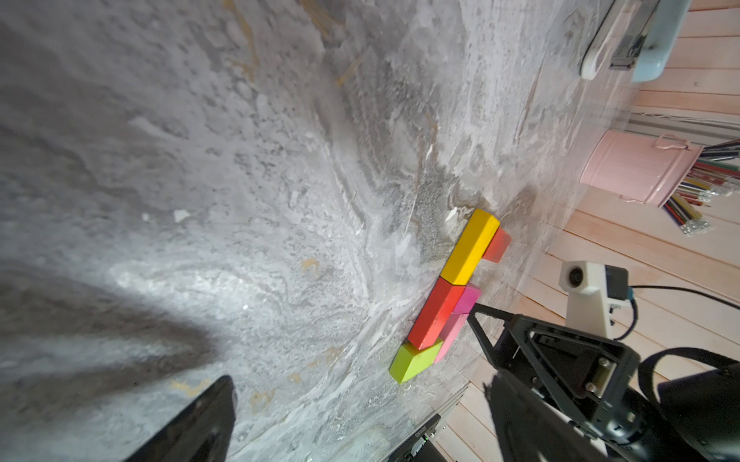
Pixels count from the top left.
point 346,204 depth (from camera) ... 0.110 m
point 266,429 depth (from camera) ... 0.144 m
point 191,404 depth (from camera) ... 0.075 m
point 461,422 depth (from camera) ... 0.752 m
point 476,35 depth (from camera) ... 0.118 m
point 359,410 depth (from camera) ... 0.230 m
